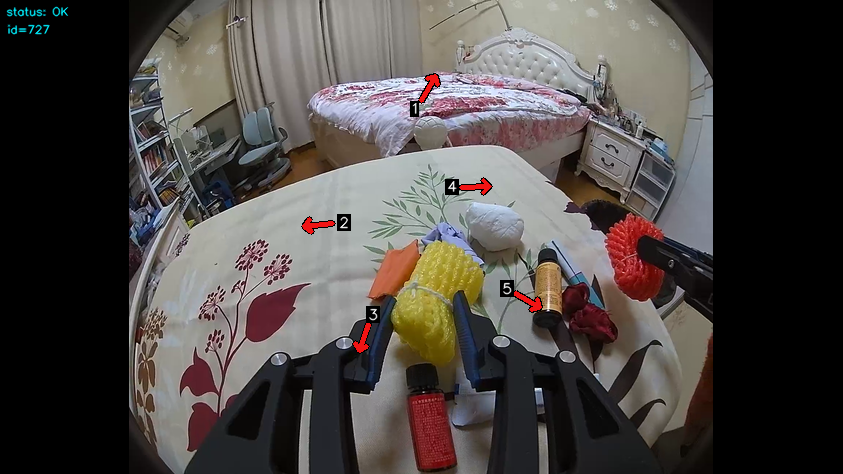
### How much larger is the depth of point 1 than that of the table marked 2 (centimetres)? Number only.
160.5

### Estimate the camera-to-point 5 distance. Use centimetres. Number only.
14.4

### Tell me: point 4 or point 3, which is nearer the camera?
point 3

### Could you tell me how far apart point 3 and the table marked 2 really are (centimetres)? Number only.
22.9

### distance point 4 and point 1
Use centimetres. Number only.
231.7

